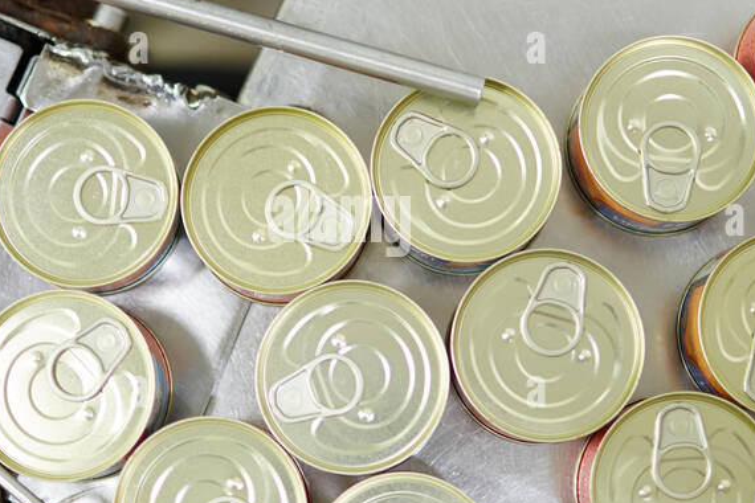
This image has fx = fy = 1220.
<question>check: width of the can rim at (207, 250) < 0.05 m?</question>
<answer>no</answer>
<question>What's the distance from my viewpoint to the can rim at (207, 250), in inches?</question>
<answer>18.9 in</answer>
